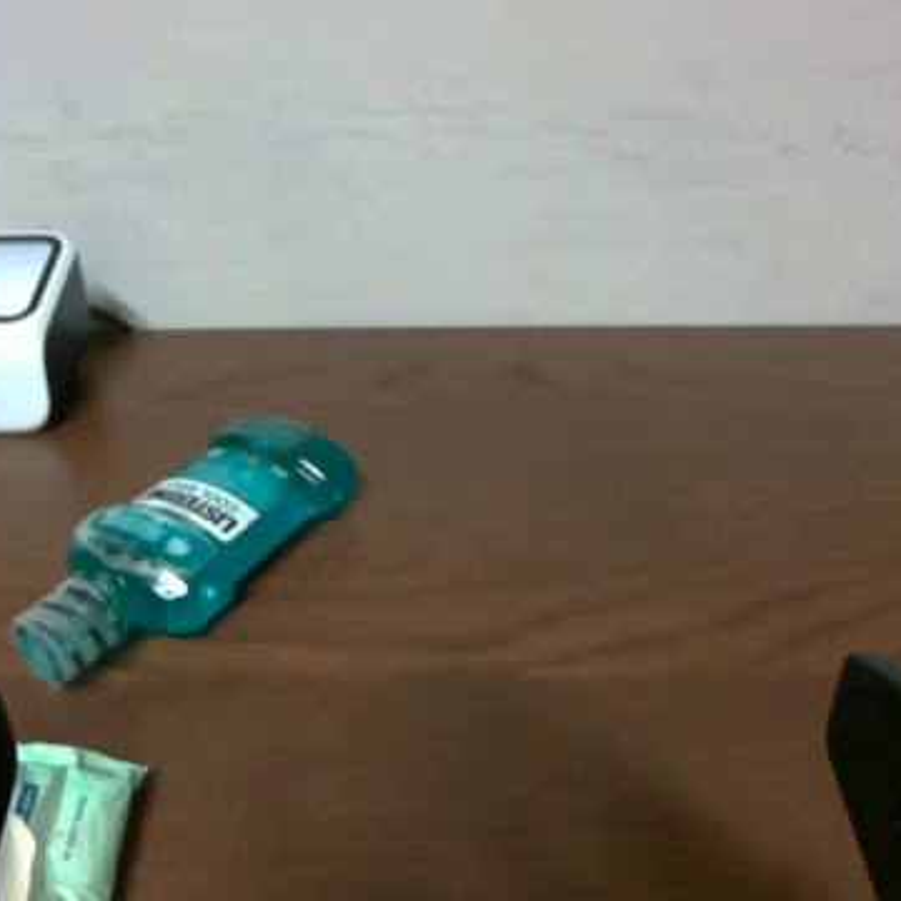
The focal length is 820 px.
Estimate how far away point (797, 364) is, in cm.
57.1
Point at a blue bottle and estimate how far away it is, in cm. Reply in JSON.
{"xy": [166, 551], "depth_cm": 33.4}
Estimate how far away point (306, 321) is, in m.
0.61
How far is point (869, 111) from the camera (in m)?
0.53
